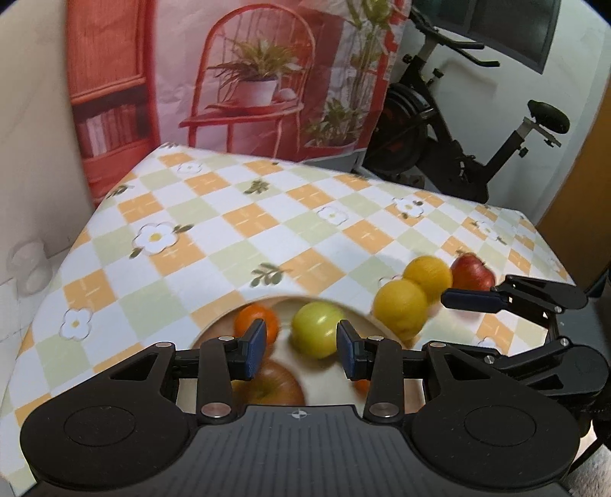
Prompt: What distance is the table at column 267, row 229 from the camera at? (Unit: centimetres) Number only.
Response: 35.1

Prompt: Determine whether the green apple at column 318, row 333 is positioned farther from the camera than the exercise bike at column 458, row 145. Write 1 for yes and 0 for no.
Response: 0

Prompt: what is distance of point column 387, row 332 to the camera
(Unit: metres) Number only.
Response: 0.238

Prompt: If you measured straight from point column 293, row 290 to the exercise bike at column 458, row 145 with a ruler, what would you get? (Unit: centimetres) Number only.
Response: 107.3

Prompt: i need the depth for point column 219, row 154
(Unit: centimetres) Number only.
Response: 47.7

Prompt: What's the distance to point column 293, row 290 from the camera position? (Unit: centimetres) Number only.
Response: 29.3

